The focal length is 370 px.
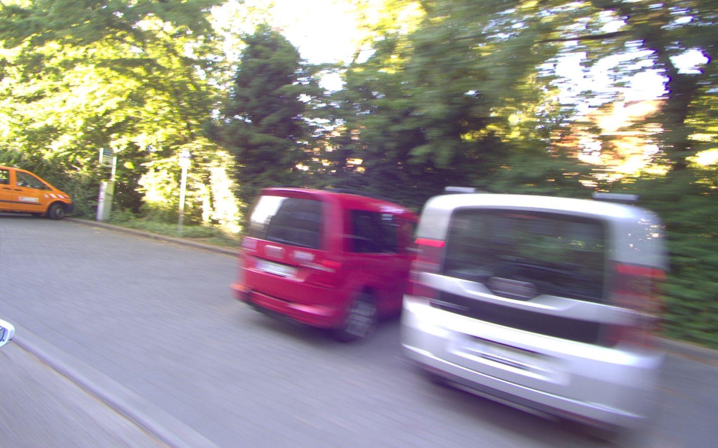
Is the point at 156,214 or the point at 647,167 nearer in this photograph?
the point at 647,167

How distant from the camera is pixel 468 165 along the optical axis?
27.9ft

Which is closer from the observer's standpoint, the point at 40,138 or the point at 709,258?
the point at 709,258

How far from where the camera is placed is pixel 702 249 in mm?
6134

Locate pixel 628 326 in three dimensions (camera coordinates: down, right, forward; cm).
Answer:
(62, 187, 257)

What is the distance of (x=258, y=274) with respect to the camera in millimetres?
4589

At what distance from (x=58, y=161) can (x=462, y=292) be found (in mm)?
19774

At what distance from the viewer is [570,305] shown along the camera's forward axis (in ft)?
8.67

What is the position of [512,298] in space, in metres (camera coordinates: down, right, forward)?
(0.47, 1.16, 2.81)

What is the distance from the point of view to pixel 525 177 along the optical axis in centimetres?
801

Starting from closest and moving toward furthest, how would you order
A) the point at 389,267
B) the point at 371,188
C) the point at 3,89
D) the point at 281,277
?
1. the point at 281,277
2. the point at 389,267
3. the point at 371,188
4. the point at 3,89

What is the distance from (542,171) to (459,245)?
4782 millimetres

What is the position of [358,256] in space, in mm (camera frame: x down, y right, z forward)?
(265, -32, 4458)

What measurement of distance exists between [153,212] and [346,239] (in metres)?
14.2

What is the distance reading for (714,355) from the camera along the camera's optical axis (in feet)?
18.1

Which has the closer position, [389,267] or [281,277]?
[281,277]

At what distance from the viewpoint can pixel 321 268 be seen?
416 centimetres

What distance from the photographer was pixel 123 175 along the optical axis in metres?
20.1

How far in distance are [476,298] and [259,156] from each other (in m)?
9.76

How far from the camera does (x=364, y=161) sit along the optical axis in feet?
31.9

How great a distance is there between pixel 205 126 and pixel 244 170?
1671 mm

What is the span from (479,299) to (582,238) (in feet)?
2.80

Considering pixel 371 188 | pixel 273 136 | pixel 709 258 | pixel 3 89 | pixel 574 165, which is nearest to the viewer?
pixel 709 258
